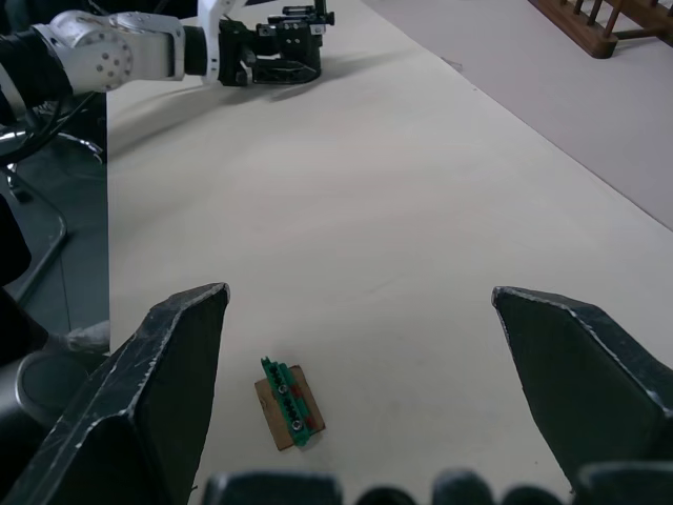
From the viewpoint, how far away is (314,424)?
21.3 cm

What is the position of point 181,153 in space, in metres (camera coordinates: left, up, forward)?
(0.153, 0.093, 0.401)

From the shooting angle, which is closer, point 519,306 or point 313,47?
point 519,306

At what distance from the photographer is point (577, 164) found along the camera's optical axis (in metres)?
0.35

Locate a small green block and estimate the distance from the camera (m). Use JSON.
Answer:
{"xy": [285, 404], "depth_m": 0.217}

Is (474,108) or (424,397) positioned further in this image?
(474,108)

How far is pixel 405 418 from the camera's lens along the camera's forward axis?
21.4 centimetres

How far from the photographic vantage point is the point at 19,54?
1.066ft

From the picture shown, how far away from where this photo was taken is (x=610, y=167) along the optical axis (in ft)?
1.11

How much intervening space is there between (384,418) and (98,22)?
0.40 m

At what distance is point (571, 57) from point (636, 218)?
0.27m

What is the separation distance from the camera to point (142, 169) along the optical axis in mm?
388

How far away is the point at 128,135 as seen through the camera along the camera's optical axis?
0.43 m

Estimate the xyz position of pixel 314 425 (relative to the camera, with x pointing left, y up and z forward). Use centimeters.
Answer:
(1.2, -9.1, 21.2)

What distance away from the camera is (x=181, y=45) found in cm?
40.5

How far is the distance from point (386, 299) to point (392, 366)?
0.05m

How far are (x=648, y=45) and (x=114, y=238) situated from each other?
0.61 m

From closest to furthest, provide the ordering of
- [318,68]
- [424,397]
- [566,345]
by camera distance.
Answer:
[566,345], [424,397], [318,68]
